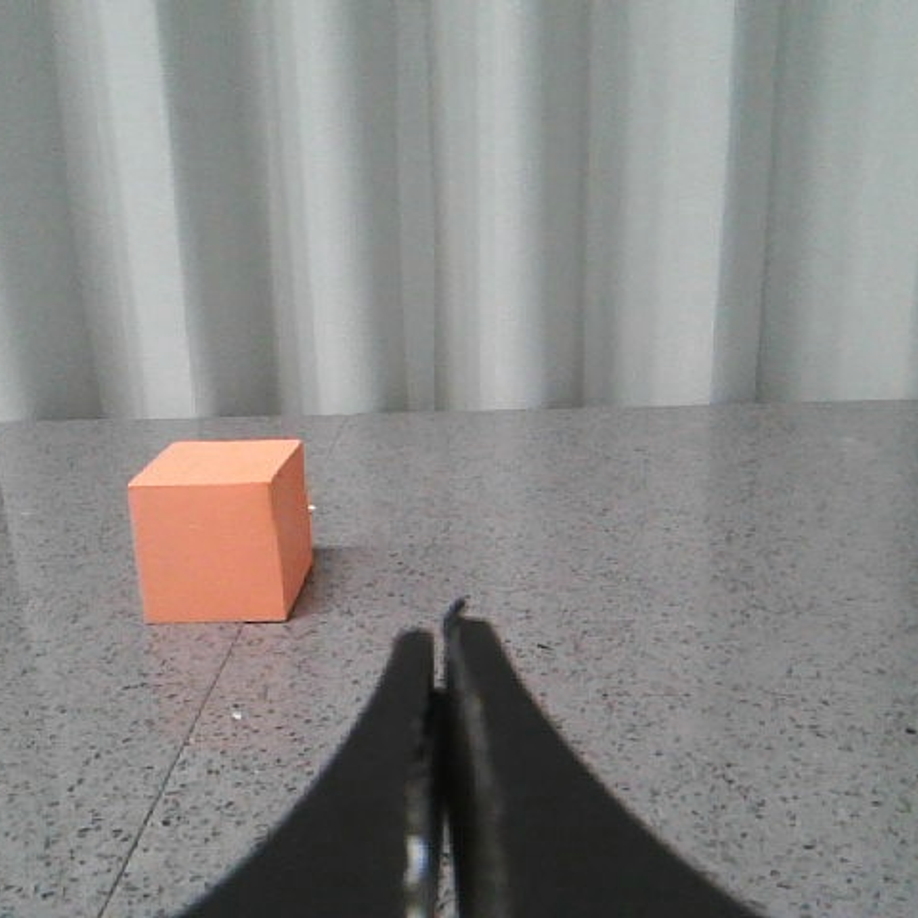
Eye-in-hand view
Operator: Exercise: find the lateral displacement from the fingertips to the orange cube at pixel x=218, y=507.
Robot: left 0.090 m
Operator: How deep is the orange cube at pixel x=218, y=507 relative to the fingertips, in the gripper's pointing direction?
Robot: 0.249 m
